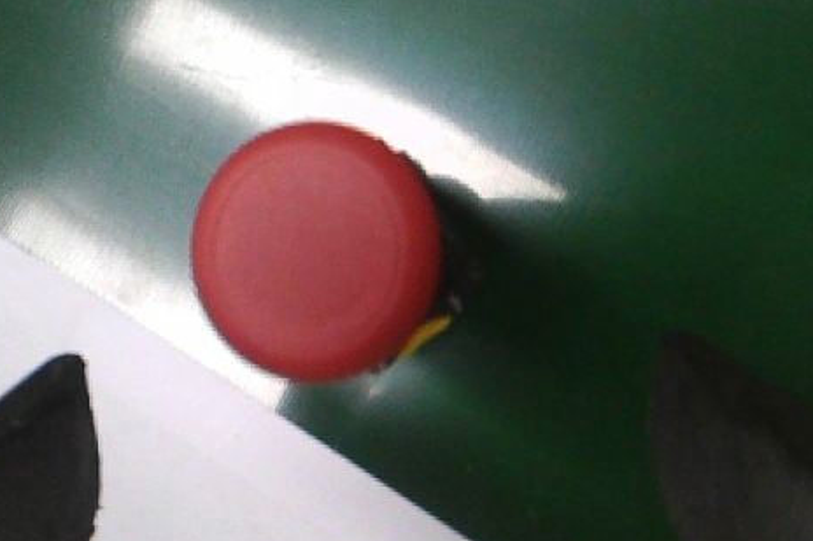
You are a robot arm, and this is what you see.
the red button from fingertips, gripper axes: 9 mm to the left, 28 mm up, 0 mm back.
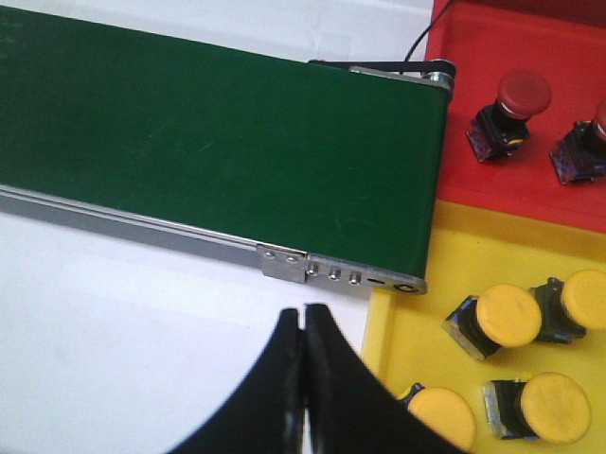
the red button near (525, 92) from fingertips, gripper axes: 157 mm to the right, 36 mm up, 251 mm forward.
